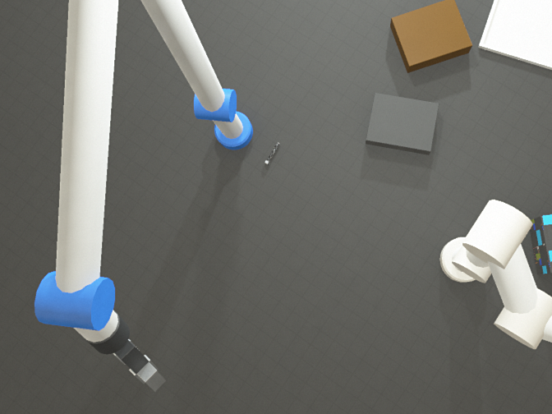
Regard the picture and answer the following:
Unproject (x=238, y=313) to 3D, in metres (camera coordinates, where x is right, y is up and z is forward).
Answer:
(-0.082, -0.236, 1.237)

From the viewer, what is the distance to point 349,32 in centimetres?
130.7

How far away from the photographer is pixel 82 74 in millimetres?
611

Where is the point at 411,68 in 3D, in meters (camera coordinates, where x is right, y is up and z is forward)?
(0.309, 0.316, 1.250)

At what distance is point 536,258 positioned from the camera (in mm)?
1159

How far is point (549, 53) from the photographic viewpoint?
1.236 m

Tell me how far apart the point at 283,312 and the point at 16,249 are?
64.0 centimetres

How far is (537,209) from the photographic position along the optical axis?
1.188m

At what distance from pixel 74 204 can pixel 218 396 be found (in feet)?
2.333

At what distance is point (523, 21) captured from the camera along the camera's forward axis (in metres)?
1.255

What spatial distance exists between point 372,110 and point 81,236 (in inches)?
30.36

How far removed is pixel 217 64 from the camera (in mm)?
1336

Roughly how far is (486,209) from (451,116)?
47.9cm

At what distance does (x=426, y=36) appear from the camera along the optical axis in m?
1.239

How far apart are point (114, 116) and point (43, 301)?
758 mm

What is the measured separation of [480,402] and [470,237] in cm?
51.1

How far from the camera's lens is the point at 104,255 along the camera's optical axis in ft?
4.253

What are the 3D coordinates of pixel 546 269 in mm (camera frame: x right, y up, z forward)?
(556, -128, 1108)
